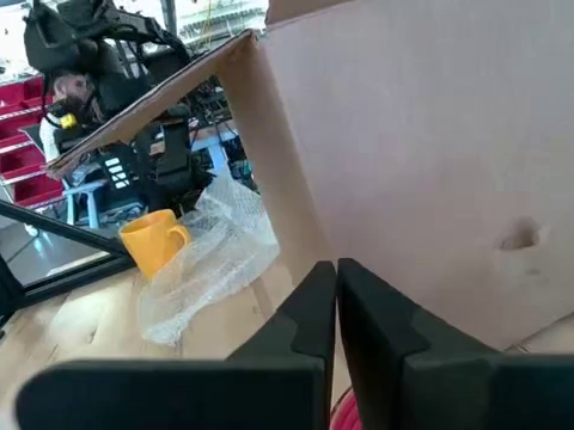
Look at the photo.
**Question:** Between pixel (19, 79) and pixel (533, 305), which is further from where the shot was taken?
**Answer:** pixel (19, 79)

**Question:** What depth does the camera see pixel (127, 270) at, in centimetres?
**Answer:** 72.2

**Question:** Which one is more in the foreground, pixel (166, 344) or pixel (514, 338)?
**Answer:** pixel (514, 338)

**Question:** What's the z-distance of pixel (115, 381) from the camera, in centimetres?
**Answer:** 3.4

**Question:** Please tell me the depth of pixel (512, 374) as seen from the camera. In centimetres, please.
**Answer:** 3.4

